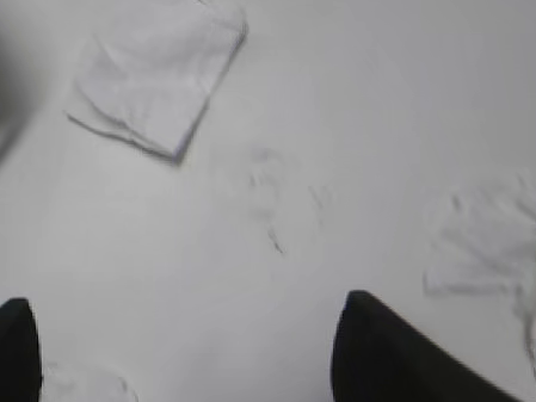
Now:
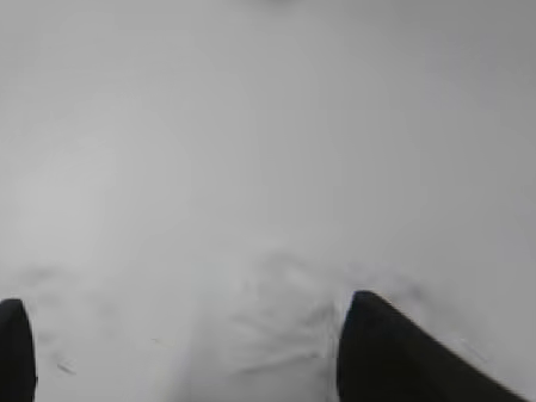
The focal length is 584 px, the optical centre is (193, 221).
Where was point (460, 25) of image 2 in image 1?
out of view
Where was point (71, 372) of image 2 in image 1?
[261, 231]
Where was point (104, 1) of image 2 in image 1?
out of view
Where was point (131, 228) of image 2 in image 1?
[338, 113]
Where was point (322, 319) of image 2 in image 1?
[512, 232]
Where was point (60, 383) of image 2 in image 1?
[249, 239]
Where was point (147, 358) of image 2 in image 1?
[334, 233]
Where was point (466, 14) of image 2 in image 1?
out of view
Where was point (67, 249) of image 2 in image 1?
[274, 121]
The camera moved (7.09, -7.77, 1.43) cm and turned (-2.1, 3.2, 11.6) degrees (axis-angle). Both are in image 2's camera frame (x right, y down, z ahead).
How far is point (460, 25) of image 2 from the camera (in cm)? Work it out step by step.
In image 1: out of view, so can't triangulate
Estimated depth: about 29.2 cm
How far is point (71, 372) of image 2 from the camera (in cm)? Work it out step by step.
In image 1: (261, 231)
Lens distortion: small
Without the rotation = (261, 231) rotated by (2.1, -3.2, -11.6) degrees = (227, 199)
Disparity in y = 199 - 372 = -173 px
Pixels from centre = 199 - 221 = -22 px
Depth = (focal length * move down - pixels from centre * move ahead) / disparity = (584 * (-7.77) - (-22) * 1.43) / (-173) = (-4537.68 - (-31.46)) / (-173) = -4506.22 / (-173) = 26.0 cm
